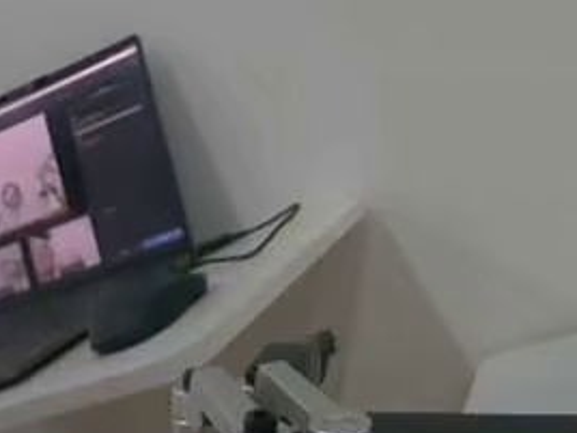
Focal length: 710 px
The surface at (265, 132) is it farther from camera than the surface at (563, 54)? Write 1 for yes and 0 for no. 1
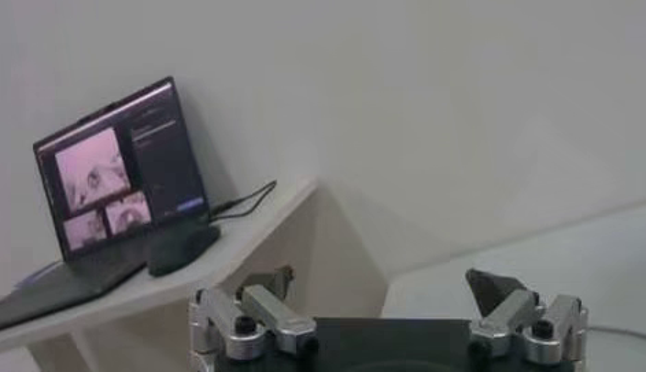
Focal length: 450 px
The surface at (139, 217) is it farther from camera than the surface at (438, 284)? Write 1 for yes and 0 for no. 1
